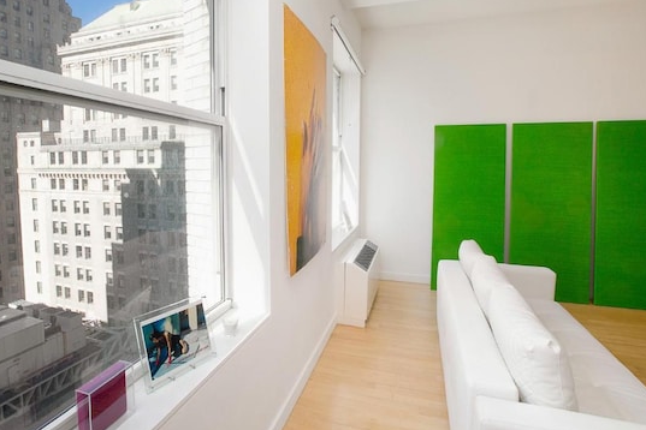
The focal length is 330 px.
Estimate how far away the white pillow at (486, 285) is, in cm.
182.6
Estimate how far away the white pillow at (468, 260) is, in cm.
230.4
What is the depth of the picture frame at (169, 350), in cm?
117.2
